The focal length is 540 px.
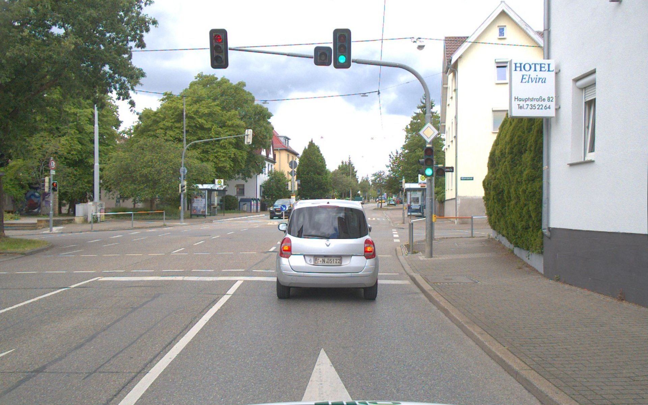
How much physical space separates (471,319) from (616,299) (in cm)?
268

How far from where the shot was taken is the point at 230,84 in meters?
64.4

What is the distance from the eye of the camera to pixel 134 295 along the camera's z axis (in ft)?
29.2

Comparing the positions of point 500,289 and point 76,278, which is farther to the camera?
point 76,278

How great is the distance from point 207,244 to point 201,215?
30.7 metres

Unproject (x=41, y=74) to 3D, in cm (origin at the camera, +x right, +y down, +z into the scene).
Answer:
(-1029, -426, 1948)

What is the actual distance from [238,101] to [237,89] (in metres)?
1.42

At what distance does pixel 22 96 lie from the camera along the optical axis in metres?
22.6

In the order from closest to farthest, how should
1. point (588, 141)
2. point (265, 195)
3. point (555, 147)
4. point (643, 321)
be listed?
point (643, 321), point (588, 141), point (555, 147), point (265, 195)

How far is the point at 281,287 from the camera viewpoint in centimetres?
847

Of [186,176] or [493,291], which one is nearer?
[493,291]

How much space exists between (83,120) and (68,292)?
145 ft

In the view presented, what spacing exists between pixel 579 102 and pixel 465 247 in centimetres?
843

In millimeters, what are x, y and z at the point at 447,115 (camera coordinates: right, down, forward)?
(9291, -6277, 42801)

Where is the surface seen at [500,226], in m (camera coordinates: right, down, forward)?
(5.21, 0.79, 16.58)

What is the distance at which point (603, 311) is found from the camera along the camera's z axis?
7253 millimetres

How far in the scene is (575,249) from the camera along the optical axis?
953 centimetres

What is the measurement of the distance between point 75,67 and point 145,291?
13.5m

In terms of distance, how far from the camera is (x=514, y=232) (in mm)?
13195

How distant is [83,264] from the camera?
14.4m

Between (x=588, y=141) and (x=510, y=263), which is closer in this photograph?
(x=588, y=141)

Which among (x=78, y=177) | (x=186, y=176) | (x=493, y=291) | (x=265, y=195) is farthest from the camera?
(x=265, y=195)

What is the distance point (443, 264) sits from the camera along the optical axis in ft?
44.4
